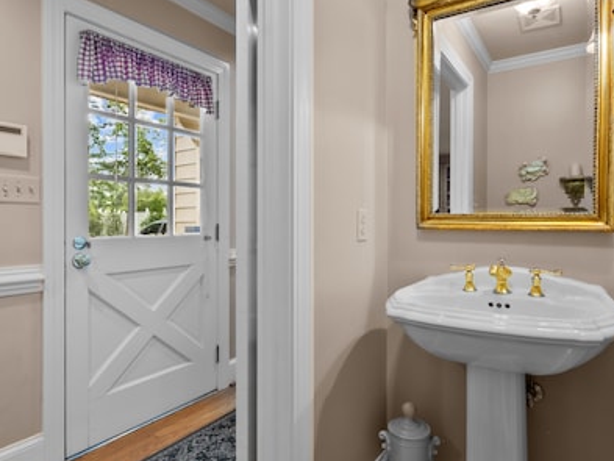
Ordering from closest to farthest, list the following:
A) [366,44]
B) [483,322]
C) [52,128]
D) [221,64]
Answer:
[483,322]
[366,44]
[52,128]
[221,64]

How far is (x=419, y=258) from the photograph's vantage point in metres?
1.63

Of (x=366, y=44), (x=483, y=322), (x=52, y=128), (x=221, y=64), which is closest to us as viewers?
(x=483, y=322)

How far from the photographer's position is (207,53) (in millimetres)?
2565

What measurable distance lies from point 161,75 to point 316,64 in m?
1.45

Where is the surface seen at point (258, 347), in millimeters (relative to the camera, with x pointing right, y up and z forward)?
(-134, -333, 1177)

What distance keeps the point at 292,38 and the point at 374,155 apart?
2.08 ft

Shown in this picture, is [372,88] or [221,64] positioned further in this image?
[221,64]

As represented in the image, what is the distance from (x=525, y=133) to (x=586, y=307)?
64cm

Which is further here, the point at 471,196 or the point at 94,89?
the point at 94,89

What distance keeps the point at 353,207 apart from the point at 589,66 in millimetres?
921

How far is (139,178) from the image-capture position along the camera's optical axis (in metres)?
2.31

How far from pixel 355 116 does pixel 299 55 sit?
0.40 meters

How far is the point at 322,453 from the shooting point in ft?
4.27

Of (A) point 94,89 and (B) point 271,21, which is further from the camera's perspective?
(A) point 94,89

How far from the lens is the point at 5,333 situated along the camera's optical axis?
1.79 m

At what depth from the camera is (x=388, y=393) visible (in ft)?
5.64

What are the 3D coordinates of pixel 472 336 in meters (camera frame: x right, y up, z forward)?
(0.43, -0.27, 1.02)

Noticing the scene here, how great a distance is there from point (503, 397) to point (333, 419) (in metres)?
0.54

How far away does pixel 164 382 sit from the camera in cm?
241

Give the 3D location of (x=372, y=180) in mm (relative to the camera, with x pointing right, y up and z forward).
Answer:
(267, 201, 1603)

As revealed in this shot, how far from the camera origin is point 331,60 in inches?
51.7

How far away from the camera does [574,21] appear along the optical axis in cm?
133
